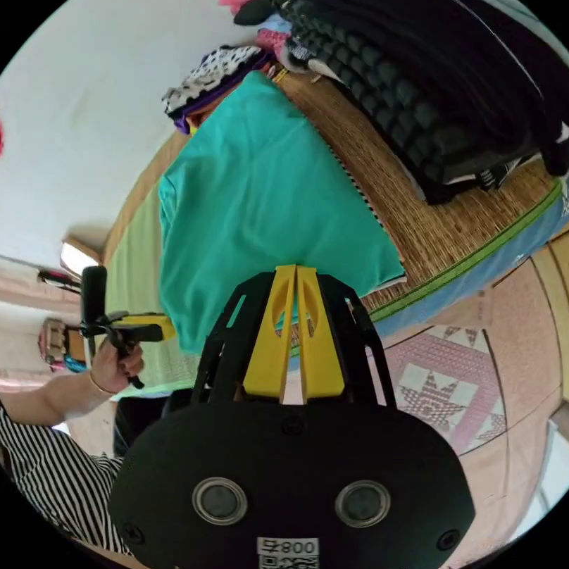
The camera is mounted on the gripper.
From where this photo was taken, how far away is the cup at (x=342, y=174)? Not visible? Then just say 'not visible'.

not visible

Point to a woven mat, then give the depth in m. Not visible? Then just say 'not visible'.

(x=418, y=225), 0.176 meters

